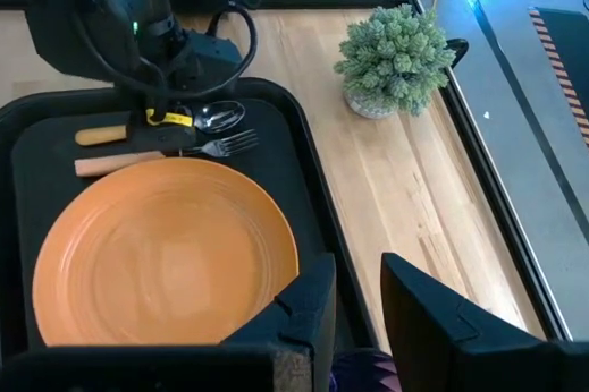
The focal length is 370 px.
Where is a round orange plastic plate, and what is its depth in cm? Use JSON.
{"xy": [161, 255], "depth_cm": 40.1}
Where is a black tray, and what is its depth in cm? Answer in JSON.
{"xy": [2, 125], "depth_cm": 38.9}
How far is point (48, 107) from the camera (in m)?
0.413
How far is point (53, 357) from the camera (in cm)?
3.4
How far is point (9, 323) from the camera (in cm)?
33.7
